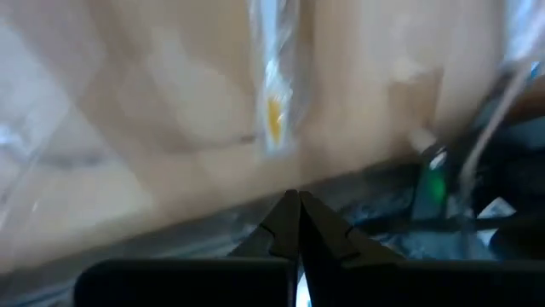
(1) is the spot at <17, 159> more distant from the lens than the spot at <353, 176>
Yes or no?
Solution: no
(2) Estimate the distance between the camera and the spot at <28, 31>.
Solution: 9.7 centimetres
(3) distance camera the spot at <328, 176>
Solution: 17.7 centimetres
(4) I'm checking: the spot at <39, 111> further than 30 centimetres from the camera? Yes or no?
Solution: no
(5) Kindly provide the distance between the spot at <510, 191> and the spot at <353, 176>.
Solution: 8.5 centimetres
